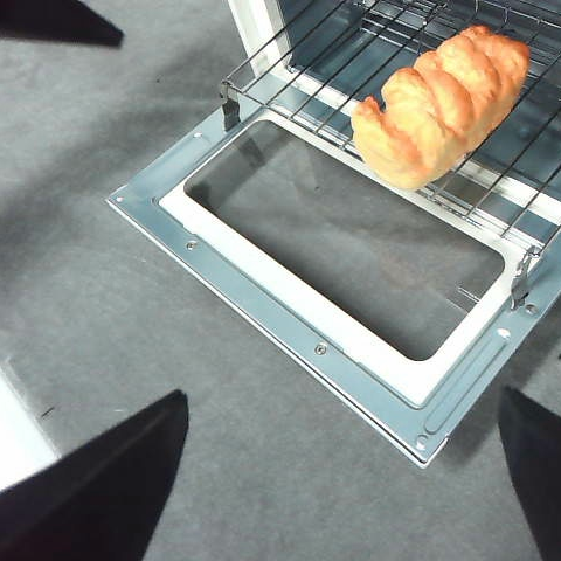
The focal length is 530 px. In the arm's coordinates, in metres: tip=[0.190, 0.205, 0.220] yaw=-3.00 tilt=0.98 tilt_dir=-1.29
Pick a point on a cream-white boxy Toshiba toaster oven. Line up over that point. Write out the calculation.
Cream-white boxy Toshiba toaster oven: at (401, 295)
Going straight down, the gripper lands at: (413, 538)
Gap right in the picture ≈ 0.002 m
Gap up in the picture ≈ 0.149 m
Picture right, in the arm's axes = (cos(yaw), sin(yaw)) = (cos(-3.00), sin(-3.00)) = (-0.990, -0.141)
Picture up, in the arm's axes = (-sin(yaw), cos(yaw)) = (0.141, -0.990)
Move = gap right × picture right + gap up × picture up = 0.002 × (-0.990, -0.141) + 0.149 × (0.141, -0.990) = (0.019, -0.148) m
Goal = tip + move = (0.190, 0.205) + (0.019, -0.148) = (0.209, 0.057) m
Distance to move = √(0.019² + (-0.148)²) = 0.149 m
Lined up before moving (within 0.02 m)? 0.149 ≥ 0.02, so no
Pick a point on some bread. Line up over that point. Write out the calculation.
Bread: at (445, 102)
Going straight down, the gripper lands at: (413, 538)
Gap right in the picture ≈ 0.039 m
Gap up in the picture ≈ 0.182 m
Picture right, in the arm's axes = (cos(yaw), sin(yaw)) = (cos(-3.00), sin(-3.00)) = (-0.990, -0.141)
Picture up, in the arm's axes = (-sin(yaw), cos(yaw)) = (0.141, -0.990)
Move = gap right × picture right + gap up × picture up = 0.039 × (-0.990, -0.141) + 0.182 × (0.141, -0.990) = (-0.013, -0.186) m
Goal = tip + move = (0.190, 0.205) + (-0.013, -0.186) = (0.177, 0.019) m
Distance to move = √((-0.013)² + (-0.186)²) = 0.186 m
Lined up before moving (within 0.02 m)? 0.186 ≥ 0.02, so no
